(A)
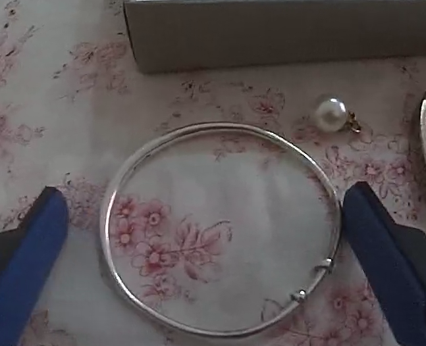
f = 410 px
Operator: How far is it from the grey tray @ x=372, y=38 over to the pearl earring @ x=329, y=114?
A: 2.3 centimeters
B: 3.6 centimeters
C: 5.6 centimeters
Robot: B: 3.6 centimeters
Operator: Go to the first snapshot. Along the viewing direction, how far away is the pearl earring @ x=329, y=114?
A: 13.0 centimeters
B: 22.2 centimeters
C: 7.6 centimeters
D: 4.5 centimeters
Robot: A: 13.0 centimeters
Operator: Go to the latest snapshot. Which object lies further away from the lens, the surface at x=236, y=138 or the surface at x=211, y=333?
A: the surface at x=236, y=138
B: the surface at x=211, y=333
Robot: A: the surface at x=236, y=138
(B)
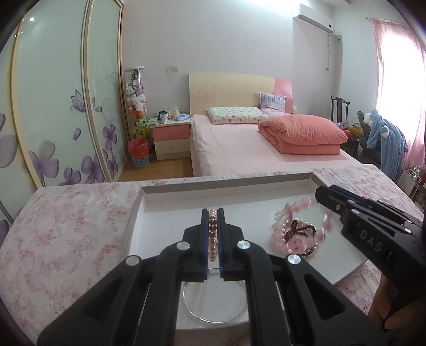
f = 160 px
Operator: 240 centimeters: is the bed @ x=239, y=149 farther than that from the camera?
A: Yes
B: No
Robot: B: No
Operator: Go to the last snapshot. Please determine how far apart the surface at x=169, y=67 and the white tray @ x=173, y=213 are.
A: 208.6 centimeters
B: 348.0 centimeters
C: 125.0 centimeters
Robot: A: 208.6 centimeters
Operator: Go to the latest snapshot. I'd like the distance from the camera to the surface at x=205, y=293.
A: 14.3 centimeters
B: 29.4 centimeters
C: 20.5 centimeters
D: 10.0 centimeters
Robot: A: 14.3 centimeters
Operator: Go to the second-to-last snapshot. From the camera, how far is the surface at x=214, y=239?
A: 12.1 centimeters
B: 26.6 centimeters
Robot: A: 12.1 centimeters
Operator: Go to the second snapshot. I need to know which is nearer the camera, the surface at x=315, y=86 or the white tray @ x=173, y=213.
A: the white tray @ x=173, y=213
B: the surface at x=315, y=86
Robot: A: the white tray @ x=173, y=213
